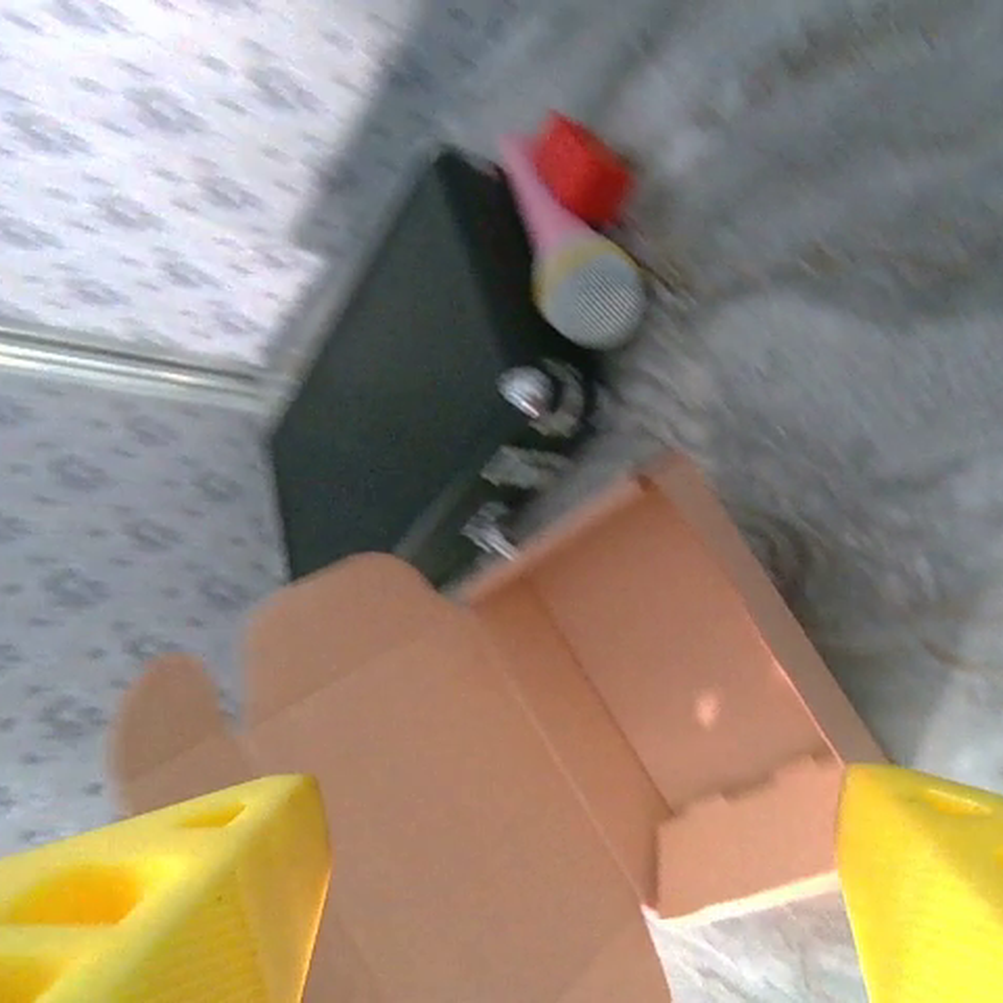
Input: how far away is the red block at (581, 172) from the paper box at (604, 736)
[cm] Reply in plain English.
Output: They're about 28.3 centimetres apart.
Input: need width of the red block at (581, 172)
[cm] Reply in plain English.
Output: Around 3.7 centimetres across.
